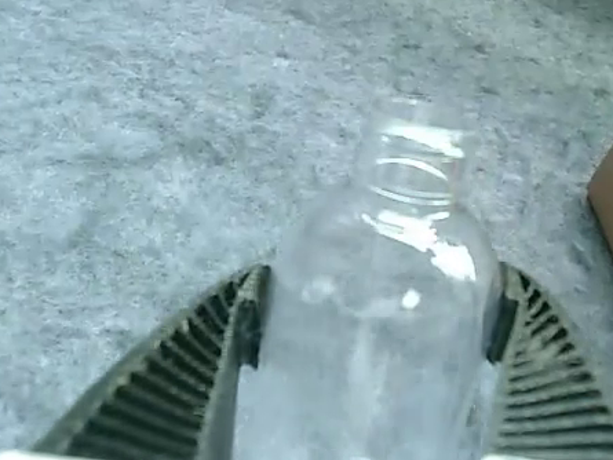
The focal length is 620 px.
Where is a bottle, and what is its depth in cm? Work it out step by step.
Position in the image: (386, 289)
Endpoints: (271, 287), (486, 321)
Span in pixels = sqrt((486 - 271)**2 + (321 - 287)**2) = 218 px
Actual span ~ 4.0 cm
Depth = focal length * actual span / span in pixels = 620 * 4.0 / 218 = 11.4 cm
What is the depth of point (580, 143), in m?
0.265
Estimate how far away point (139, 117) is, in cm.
24.2
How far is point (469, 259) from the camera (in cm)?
11.1
